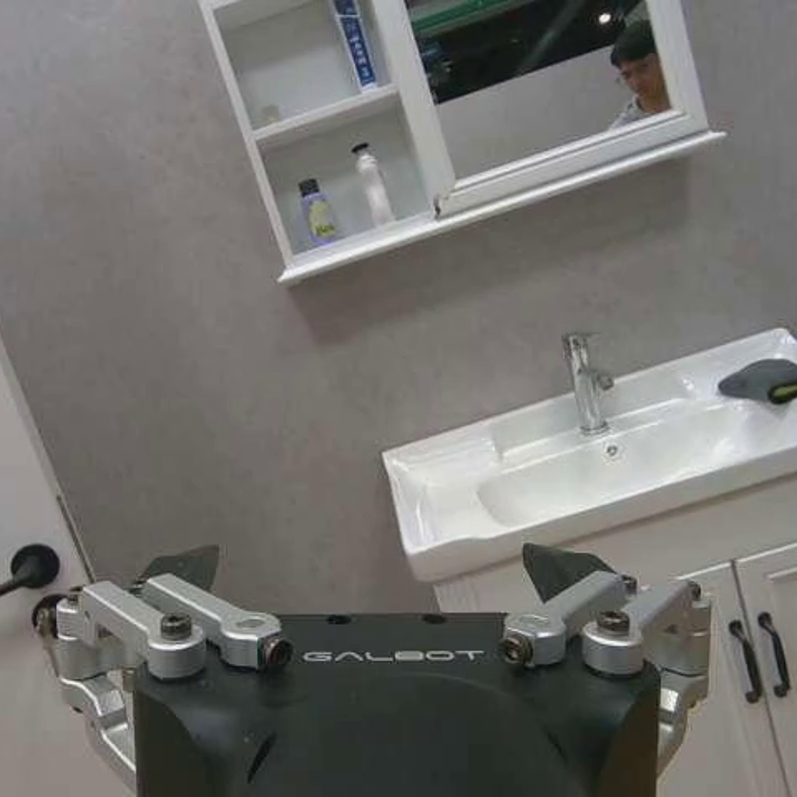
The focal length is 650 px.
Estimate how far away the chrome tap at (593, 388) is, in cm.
91.7
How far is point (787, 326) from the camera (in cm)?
95.5
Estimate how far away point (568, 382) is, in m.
0.942
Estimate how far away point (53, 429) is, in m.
0.902
